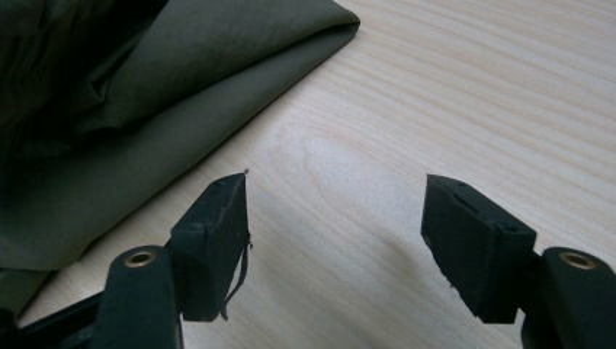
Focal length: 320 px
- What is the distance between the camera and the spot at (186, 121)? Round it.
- 13 centimeters.
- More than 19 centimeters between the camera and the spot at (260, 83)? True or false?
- False.
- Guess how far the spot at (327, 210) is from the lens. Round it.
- 13 centimeters.
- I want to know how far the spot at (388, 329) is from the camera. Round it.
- 11 centimeters.
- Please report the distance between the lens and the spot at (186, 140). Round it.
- 13 centimeters.
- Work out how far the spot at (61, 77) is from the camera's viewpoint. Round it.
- 11 centimeters.
